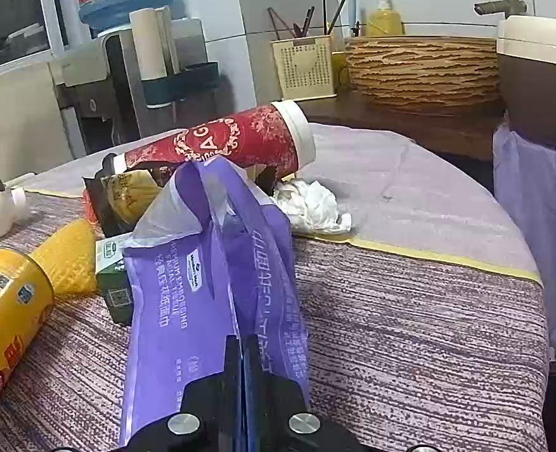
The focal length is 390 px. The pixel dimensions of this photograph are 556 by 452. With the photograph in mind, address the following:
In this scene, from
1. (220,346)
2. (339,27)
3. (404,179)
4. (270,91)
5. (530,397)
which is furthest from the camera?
(339,27)

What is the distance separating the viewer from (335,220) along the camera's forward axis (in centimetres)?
31.2

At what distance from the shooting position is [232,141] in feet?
0.99

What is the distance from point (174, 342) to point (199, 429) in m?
0.06

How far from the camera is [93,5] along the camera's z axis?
795mm

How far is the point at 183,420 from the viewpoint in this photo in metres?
0.07

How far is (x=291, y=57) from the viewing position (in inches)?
34.14

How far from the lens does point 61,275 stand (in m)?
0.27

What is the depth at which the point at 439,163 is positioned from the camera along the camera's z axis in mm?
432

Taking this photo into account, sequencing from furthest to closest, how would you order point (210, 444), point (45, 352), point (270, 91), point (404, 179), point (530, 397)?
1. point (270, 91)
2. point (404, 179)
3. point (45, 352)
4. point (530, 397)
5. point (210, 444)

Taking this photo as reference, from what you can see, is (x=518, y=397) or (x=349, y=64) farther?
(x=349, y=64)

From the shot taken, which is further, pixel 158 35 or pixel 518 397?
pixel 158 35

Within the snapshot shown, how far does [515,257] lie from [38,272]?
35.0 centimetres

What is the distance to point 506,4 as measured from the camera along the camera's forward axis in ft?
2.18

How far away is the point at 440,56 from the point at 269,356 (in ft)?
1.99

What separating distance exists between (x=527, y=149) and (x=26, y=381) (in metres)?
0.63

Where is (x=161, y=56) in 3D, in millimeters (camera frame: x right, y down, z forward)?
(-247, -377, 773)

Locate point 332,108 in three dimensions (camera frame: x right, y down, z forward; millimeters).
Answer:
(117, -245, 787)

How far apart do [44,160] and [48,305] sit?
38.02 inches

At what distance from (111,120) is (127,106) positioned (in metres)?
0.09

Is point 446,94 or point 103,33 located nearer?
point 446,94

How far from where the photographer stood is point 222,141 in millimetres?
302

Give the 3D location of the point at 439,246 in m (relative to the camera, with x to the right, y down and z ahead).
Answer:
(0.126, 0.015, 0.286)
